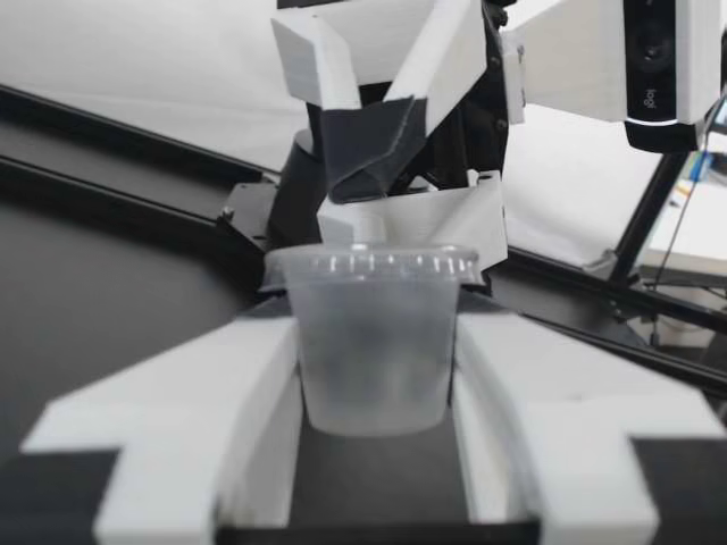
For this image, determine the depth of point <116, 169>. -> 64.4 cm.
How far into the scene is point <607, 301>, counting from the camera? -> 75.2 cm.
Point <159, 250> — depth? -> 54.1 cm.
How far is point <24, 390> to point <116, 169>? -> 32.2 cm.
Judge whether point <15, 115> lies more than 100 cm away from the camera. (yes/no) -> No.
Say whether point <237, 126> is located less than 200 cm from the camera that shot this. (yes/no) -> Yes.
